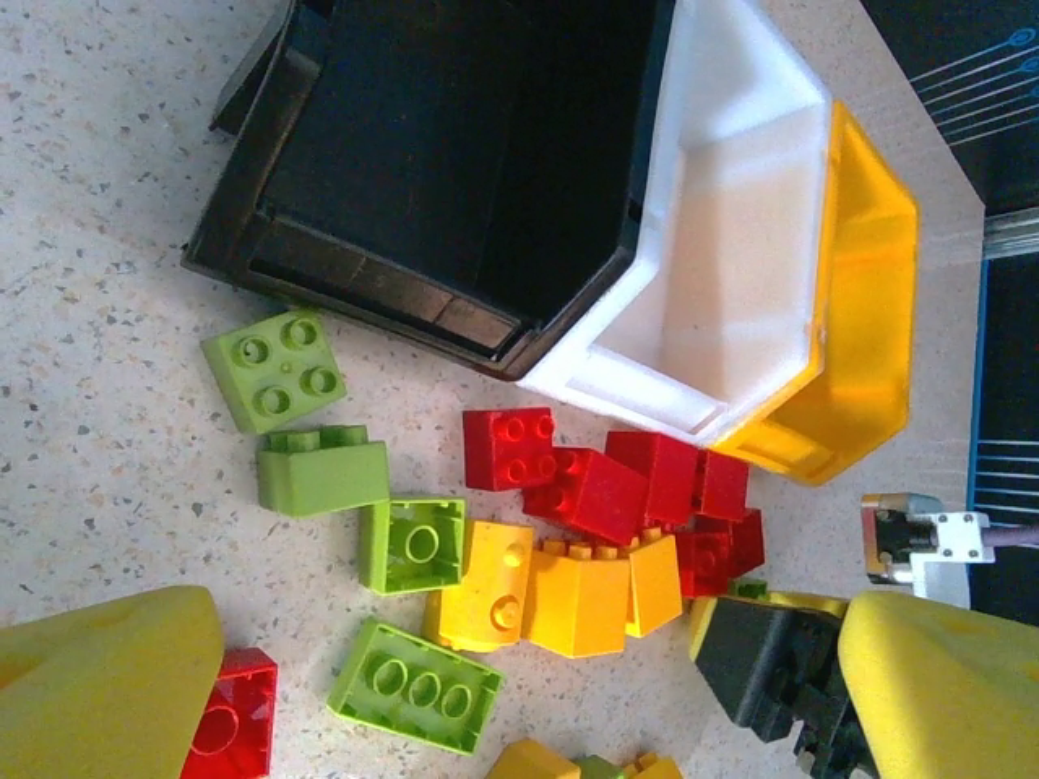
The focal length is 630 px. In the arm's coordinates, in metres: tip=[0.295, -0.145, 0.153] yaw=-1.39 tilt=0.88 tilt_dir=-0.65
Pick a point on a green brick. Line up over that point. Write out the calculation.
Green brick: at (401, 685)
Going straight down, the gripper lands at: (231, 519)
Error right in the image ≈ 0.055 m
Error up in the image ≈ -0.062 m
Image right, in the arm's axes = (cos(yaw), sin(yaw)) = (cos(-1.39), sin(-1.39)) = (0.180, -0.984)
Image up, in the arm's axes = (-sin(yaw), cos(yaw)) = (0.984, 0.180)
Move = error right × image right + error up × image up = 0.055 × (0.180, -0.984) + (-0.062) × (0.984, 0.180) = (-0.051, -0.065) m
New position = tip + move = (0.295, -0.145) + (-0.051, -0.065) = (0.244, -0.210) m
Distance to move = √((-0.051)² + (-0.065)²) = 0.083 m
Lined up already (within 0.02 m)? 0.083 ≥ 0.02, so no
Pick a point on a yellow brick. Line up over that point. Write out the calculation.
Yellow brick: at (575, 615)
Going straight down, the gripper lands at: (231, 519)
Error right in the image ≈ 0.122 m
Error up in the image ≈ -0.045 m
Image right, in the arm's axes = (cos(yaw), sin(yaw)) = (cos(-1.39), sin(-1.39)) = (0.180, -0.984)
Image up, in the arm's axes = (-sin(yaw), cos(yaw)) = (0.984, 0.180)
Move = error right × image right + error up × image up = 0.122 × (0.180, -0.984) + (-0.045) × (0.984, 0.180) = (-0.022, -0.128) m
New position = tip + move = (0.295, -0.145) + (-0.022, -0.128) = (0.273, -0.273) m
Distance to move = √((-0.022)² + (-0.128)²) = 0.130 m
Lined up already (within 0.02 m)? 0.130 ≥ 0.02, so no
